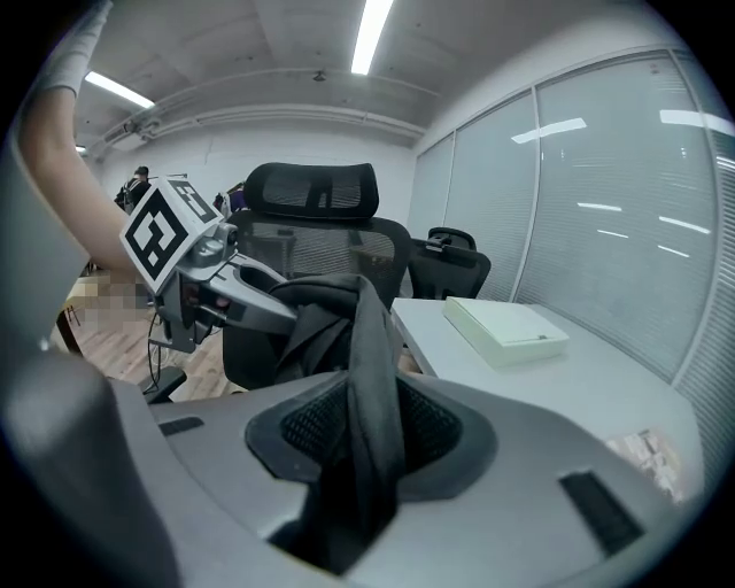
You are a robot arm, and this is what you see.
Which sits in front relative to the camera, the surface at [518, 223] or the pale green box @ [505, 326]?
the pale green box @ [505, 326]
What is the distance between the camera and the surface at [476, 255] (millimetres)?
707 mm
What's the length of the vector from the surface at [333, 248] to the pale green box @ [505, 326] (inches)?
17 in
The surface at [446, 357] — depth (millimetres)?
318 mm
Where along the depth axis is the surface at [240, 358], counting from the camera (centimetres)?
34 cm
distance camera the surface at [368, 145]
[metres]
2.44 m
